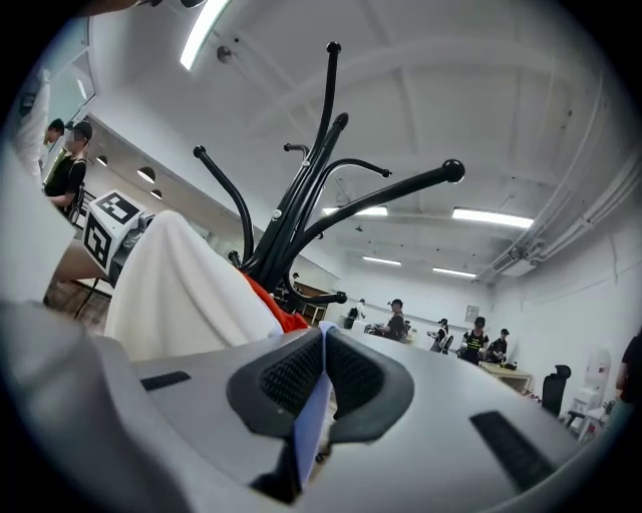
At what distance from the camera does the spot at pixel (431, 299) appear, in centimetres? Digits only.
429
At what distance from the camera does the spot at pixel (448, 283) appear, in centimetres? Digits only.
414
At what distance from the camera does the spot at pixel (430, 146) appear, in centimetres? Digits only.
165
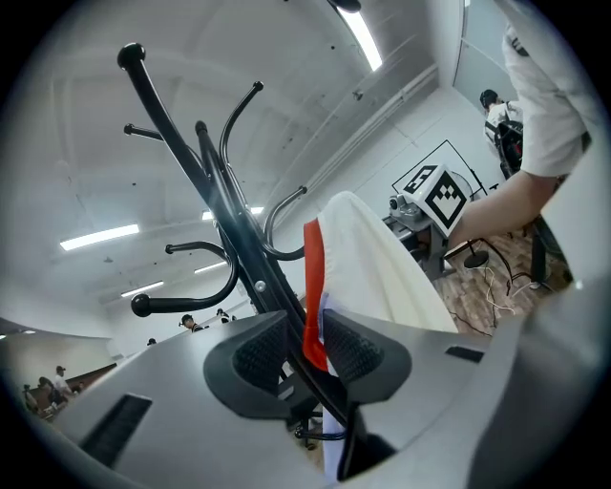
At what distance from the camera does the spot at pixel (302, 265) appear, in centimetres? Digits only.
408
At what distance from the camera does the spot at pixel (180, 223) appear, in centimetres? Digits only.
253
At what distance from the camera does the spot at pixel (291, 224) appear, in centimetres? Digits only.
411
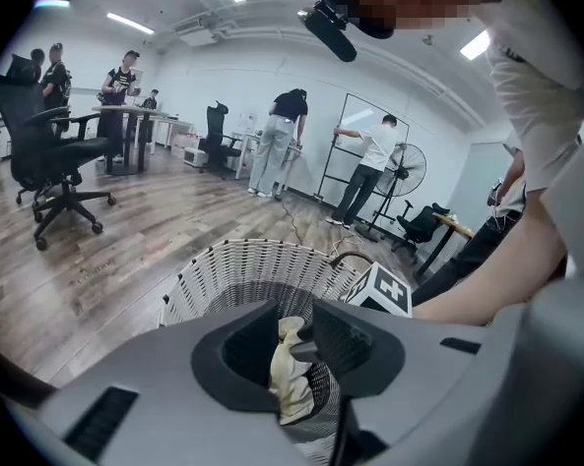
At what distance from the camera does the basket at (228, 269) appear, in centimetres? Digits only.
32
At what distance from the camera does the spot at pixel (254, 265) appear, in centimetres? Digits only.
35
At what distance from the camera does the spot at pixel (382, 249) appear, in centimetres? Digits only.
185
